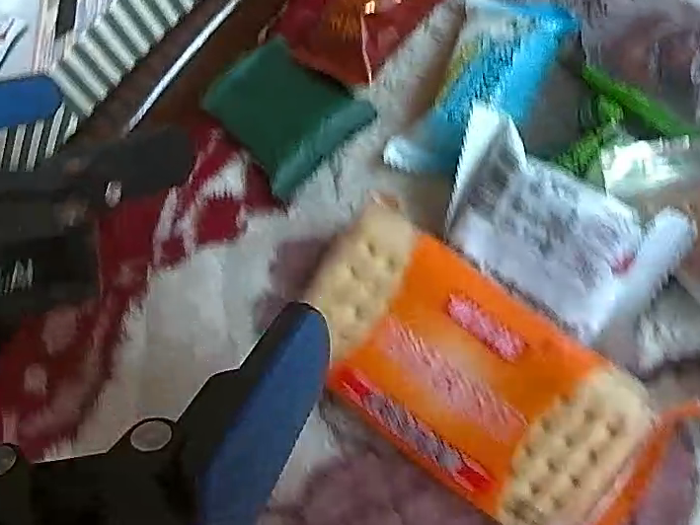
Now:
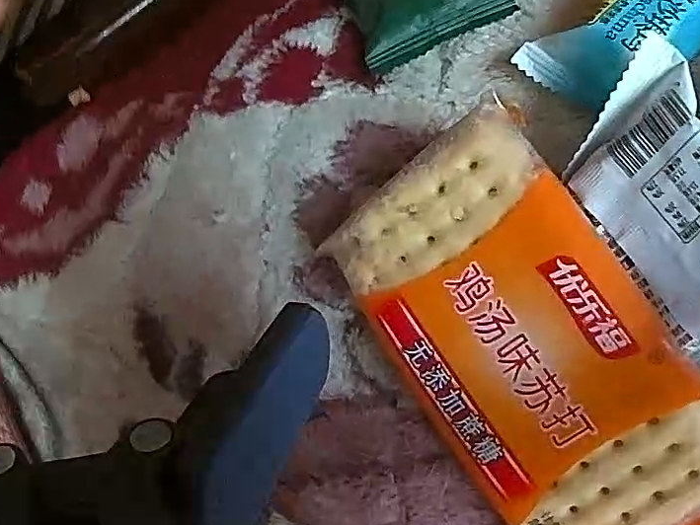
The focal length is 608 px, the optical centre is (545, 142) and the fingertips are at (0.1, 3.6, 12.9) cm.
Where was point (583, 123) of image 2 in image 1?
[448, 190]
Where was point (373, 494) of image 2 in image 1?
out of view
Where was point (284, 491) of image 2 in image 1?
out of view
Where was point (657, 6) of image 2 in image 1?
[482, 78]
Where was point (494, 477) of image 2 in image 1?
[463, 480]
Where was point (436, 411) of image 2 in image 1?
[403, 443]
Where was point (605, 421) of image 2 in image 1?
[528, 409]
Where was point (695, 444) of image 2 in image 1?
[603, 406]
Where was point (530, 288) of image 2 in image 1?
[440, 327]
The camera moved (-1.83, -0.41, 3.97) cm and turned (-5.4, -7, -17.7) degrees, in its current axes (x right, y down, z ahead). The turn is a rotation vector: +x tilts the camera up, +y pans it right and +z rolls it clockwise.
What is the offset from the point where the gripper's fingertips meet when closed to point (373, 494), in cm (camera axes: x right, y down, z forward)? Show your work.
Same point in image 1: out of view, so can't triangulate
Estimated depth ≈ 13.6 cm
Right of the camera ≈ -4.5 cm
Down from the camera ≈ 9.3 cm
From the fingertips = (right, down, depth) − fingertips = (-4.5, 9.3, 13.6) − (0.1, 3.6, 12.9) = (-4.6, 5.7, 0.7) cm
If I closed now, would that point be between the fingertips? no
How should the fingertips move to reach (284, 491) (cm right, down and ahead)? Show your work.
Same point in image 1: out of view, so can't triangulate
Estimated depth ≈ 13.4 cm
Right of the camera ≈ -7.1 cm
Down from the camera ≈ 9.5 cm
From the fingertips = (right, down, depth) − fingertips = (-7.1, 9.5, 13.4) − (0.1, 3.6, 12.9) = (-7.2, 5.9, 0.5) cm
If I closed now, would that point be between the fingertips? no
